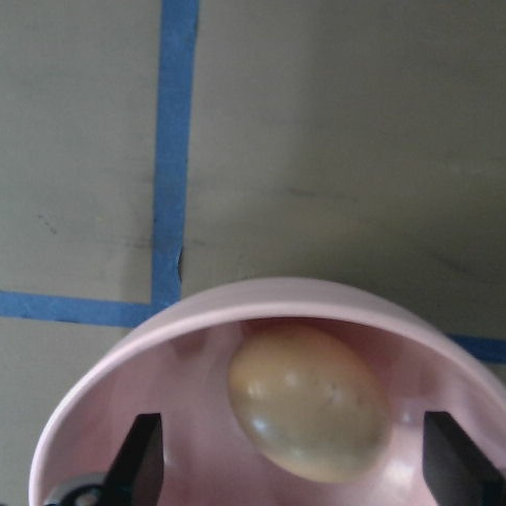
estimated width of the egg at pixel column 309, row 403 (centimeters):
5.6
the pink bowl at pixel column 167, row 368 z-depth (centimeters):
15.7
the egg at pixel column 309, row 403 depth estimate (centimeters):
14.7
